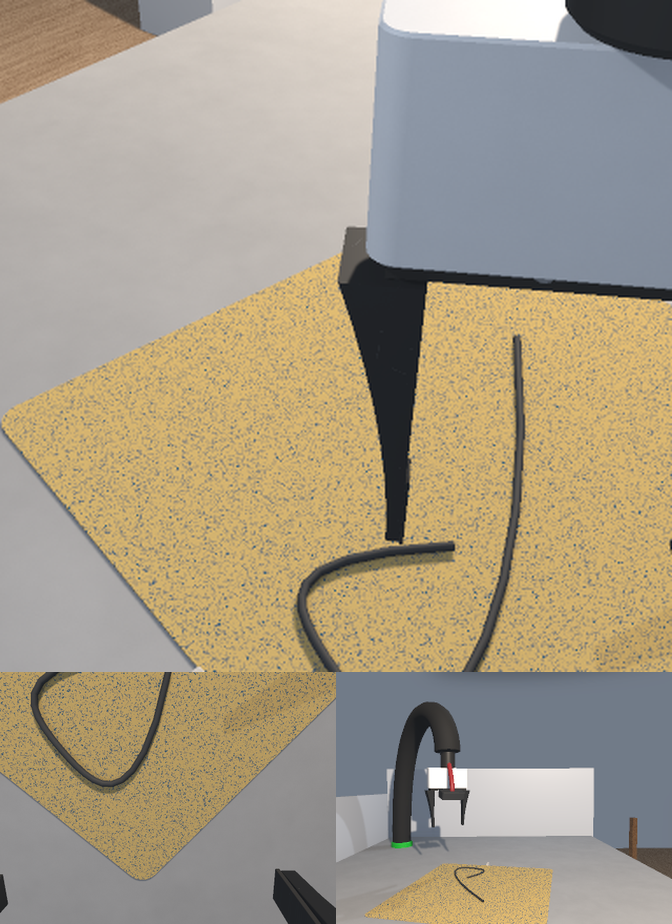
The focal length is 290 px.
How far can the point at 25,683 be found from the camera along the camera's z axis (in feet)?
0.684

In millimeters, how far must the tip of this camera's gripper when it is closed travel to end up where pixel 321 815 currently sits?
196

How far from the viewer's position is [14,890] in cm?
25.4

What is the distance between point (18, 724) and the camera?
0.709 ft

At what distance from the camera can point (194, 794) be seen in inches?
9.05

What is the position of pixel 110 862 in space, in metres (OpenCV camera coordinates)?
(-0.049, 0.055, 0.247)

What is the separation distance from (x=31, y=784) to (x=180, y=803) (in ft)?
0.386

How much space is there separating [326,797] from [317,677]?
0.093 metres

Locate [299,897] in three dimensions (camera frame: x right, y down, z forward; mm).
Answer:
(36, 27, 78)

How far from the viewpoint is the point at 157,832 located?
238mm

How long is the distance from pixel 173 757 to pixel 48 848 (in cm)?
12.9

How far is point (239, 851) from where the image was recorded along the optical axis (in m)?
0.244

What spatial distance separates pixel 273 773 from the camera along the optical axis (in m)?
0.226

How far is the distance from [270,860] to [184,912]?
0.297 ft

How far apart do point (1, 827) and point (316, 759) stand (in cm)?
26.0

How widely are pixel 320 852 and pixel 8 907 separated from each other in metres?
0.278

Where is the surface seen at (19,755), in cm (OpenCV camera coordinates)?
(-11.3, -3.2, 22.2)

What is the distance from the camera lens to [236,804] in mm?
233

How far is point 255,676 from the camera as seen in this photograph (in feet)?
0.678
